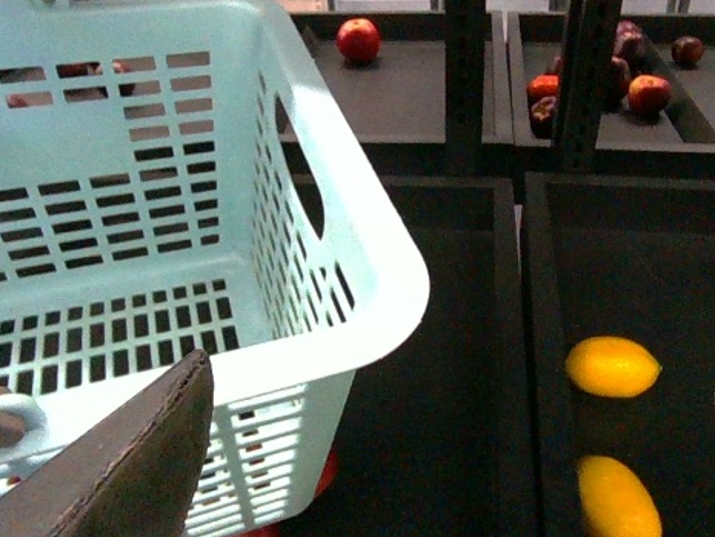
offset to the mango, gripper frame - 14.6 centimeters right, 33.7 centimeters down, 22.3 centimeters forward
